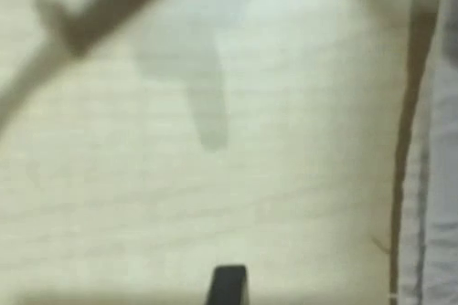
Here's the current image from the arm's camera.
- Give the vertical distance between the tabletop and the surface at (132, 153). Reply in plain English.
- Its height is 0.0cm.
